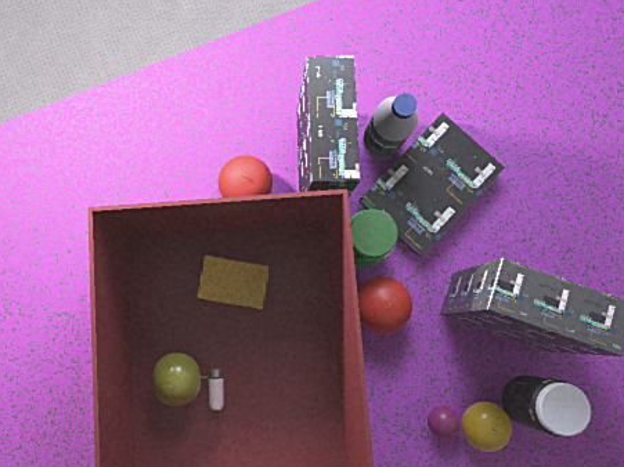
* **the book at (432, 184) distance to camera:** 1.005 m
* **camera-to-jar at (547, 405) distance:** 0.879 m
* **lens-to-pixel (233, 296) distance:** 0.956 m
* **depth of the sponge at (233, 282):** 0.959 m
